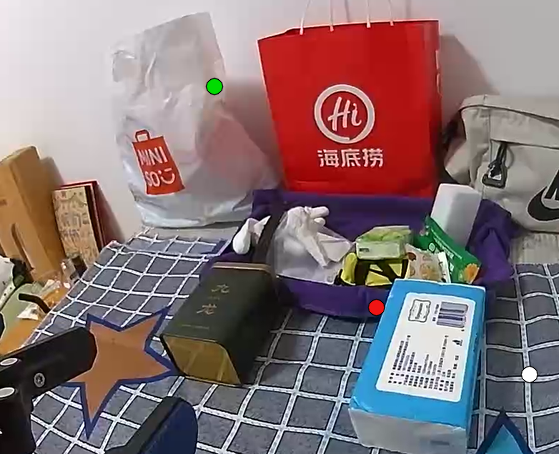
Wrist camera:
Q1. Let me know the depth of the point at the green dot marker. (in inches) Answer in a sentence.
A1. Measured from the camera, the point at the green dot marker is 23.9 inches away.

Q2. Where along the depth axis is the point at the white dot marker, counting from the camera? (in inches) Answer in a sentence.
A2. The camera's distance to the point at the white dot marker comes out to 13.1 inches.

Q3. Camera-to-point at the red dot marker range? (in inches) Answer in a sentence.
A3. As far as I can tell, the point at the red dot marker is 17.1 inches from the camera.

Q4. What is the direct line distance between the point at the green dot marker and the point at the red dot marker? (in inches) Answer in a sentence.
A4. The vector from the point at the green dot marker to the point at the red dot marker has a length of 15.1 inches.

